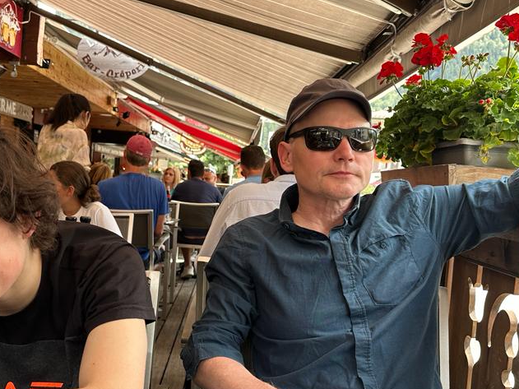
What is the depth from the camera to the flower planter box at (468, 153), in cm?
223.6
